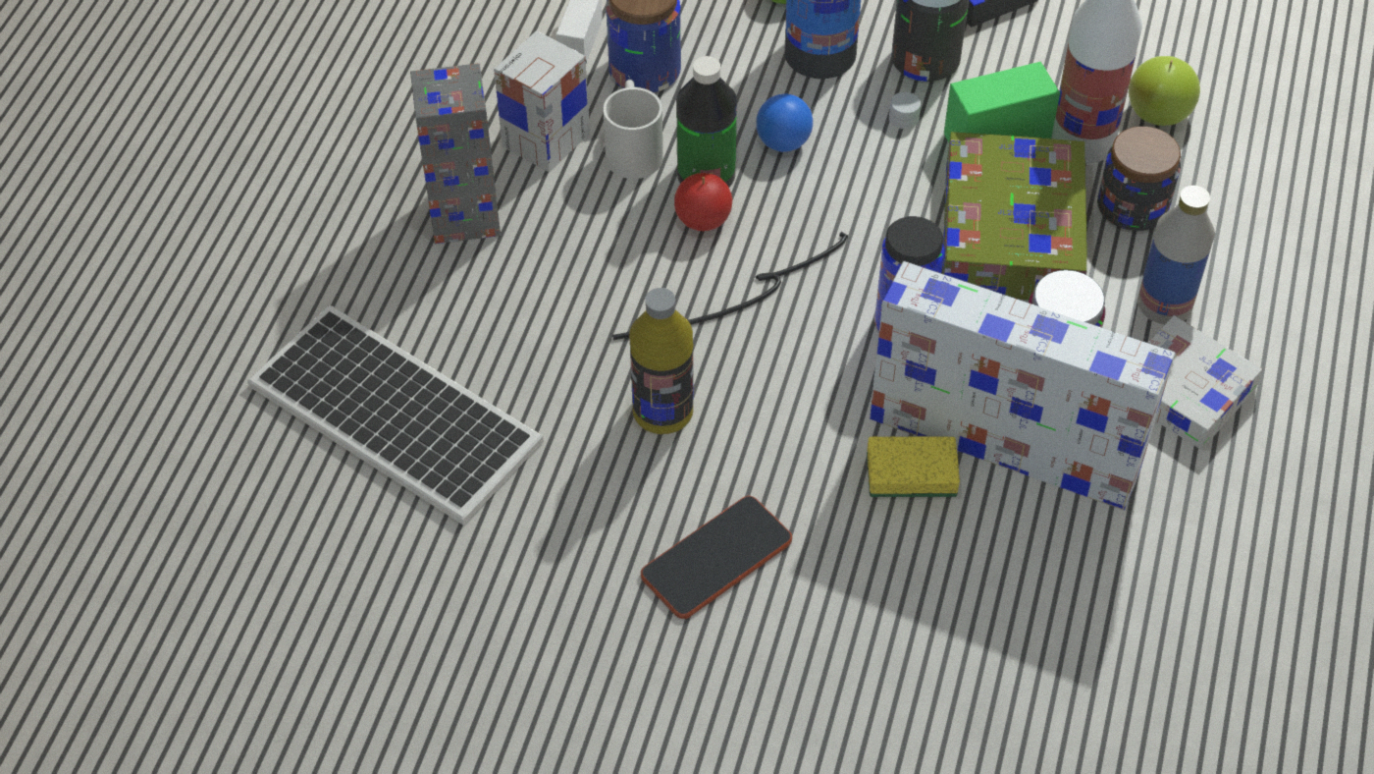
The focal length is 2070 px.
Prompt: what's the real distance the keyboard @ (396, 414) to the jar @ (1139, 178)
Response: about 0.9 m

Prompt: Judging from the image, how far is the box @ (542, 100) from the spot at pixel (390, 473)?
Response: about 0.5 m

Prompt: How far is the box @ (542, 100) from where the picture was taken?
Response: about 2.3 m

